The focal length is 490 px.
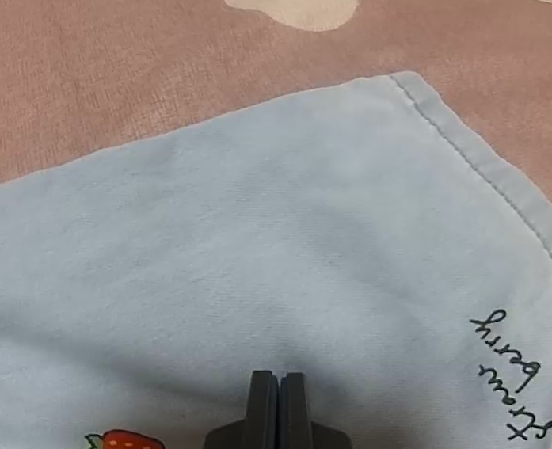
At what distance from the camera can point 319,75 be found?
183mm

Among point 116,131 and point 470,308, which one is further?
point 116,131

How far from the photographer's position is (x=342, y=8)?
216mm

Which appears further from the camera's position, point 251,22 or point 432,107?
point 251,22

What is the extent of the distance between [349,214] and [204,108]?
0.222ft

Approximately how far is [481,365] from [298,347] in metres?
0.046

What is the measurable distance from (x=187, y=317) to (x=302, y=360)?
0.099ft

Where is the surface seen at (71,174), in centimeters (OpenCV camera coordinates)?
(-6.3, -1.6, 14.0)

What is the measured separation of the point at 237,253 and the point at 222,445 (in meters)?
0.053

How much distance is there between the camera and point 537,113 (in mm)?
189

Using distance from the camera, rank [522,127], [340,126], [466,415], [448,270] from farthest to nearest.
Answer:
[522,127] > [340,126] > [448,270] > [466,415]

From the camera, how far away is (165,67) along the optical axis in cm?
17.9

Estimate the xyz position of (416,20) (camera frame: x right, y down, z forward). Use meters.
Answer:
(0.069, -0.103, 0.221)

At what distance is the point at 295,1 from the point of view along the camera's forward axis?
0.216m

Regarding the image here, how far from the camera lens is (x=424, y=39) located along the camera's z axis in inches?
8.28

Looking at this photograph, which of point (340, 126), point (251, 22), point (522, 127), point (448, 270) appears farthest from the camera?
point (251, 22)

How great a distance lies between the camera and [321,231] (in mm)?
129

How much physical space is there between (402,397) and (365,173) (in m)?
0.064

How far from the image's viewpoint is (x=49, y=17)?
7.99 inches

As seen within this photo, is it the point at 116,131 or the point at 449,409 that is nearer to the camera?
the point at 449,409

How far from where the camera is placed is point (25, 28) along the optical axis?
7.75 inches

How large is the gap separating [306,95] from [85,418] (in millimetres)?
116

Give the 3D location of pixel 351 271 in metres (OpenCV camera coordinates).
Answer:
(0.019, 0.012, 0.124)
